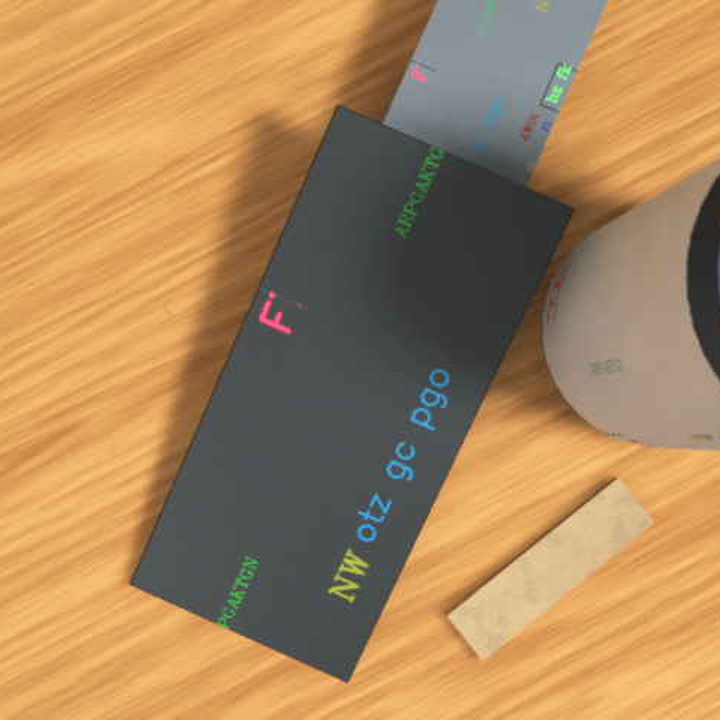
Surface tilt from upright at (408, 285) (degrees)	77
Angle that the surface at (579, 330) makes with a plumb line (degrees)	0
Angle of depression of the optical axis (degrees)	84
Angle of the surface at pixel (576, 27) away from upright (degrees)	90
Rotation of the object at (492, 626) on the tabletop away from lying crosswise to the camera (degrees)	39
